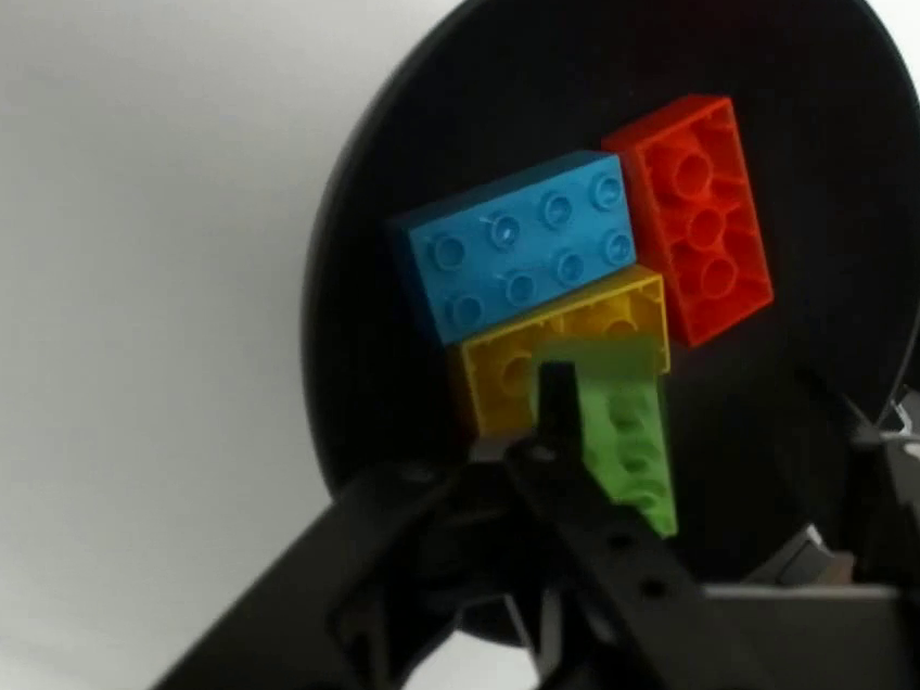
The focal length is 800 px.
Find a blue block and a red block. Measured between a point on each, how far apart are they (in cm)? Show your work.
Blue block: pixel (520, 247), depth ≈ 17.9 cm
Red block: pixel (705, 221), depth ≈ 19.8 cm
Difference in the image plane ≈ 4.7 cm
Depth difference = 19.8 - 17.9 = 1.9 cm
Distance = √(difference in the image plane² + depth difference²) = √(4.7² + 1.9²) = 5.1 cm
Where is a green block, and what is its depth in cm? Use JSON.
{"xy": [639, 443], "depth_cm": 16.9}
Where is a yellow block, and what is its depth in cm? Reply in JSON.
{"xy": [500, 386], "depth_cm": 18.4}
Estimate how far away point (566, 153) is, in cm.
19.3
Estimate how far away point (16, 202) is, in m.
0.180
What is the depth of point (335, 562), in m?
0.097
